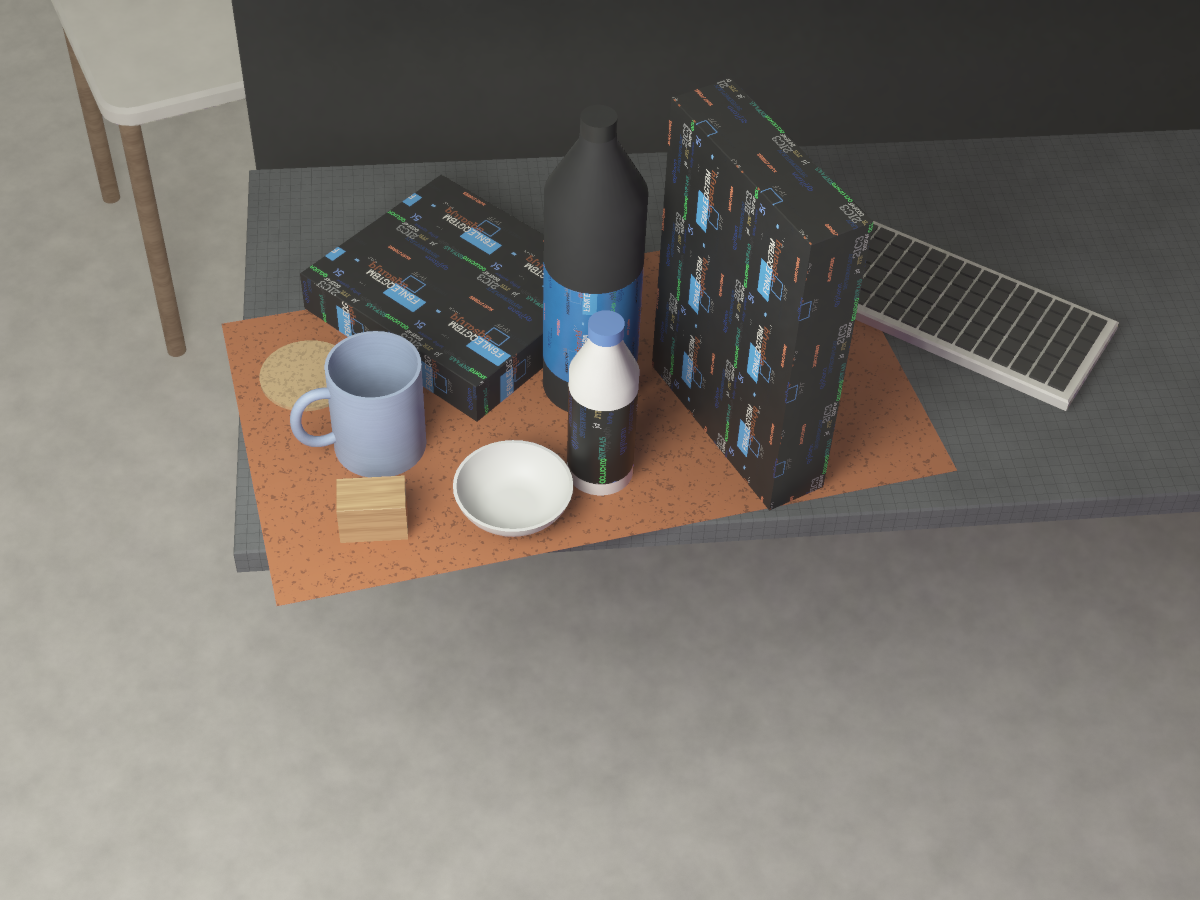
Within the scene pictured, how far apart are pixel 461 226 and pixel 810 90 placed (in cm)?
52.6

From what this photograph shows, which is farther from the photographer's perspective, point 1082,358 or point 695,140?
point 1082,358

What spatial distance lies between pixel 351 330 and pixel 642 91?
531 millimetres

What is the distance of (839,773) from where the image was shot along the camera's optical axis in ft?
7.288

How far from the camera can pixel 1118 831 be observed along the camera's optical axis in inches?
85.77

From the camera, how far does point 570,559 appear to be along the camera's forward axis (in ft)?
7.983

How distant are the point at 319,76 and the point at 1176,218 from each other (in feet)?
3.062

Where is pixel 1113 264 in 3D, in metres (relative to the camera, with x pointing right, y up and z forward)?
(0.521, 0.188, 1.805)

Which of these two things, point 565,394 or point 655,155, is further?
point 655,155

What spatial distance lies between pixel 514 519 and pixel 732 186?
1.158 ft

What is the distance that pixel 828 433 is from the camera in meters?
1.537

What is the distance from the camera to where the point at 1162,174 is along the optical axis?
74.89 inches

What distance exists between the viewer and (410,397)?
5.029ft

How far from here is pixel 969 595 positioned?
7.915ft

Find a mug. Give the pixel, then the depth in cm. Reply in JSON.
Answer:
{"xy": [368, 422], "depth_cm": 153.2}

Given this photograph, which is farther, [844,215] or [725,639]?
[725,639]

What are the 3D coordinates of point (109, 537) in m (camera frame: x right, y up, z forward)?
(-0.671, -0.120, 2.435)

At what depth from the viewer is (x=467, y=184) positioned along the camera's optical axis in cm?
185.8
